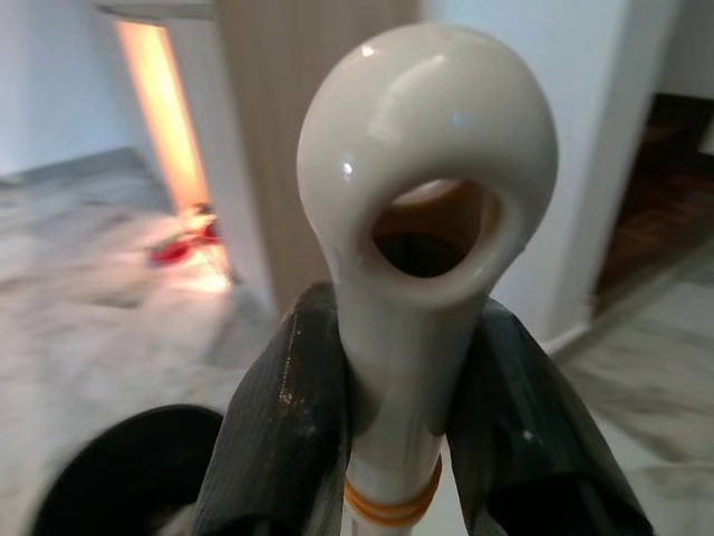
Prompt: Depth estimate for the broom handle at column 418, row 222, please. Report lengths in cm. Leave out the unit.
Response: 6.4

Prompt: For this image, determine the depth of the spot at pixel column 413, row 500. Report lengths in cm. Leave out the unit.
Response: 10.0

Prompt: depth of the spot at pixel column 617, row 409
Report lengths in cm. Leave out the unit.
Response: 95.6

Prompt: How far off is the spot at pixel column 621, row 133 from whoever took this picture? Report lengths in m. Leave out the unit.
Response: 0.827

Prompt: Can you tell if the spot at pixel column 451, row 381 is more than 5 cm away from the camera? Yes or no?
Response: Yes.

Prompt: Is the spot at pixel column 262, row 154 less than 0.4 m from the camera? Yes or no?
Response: No.

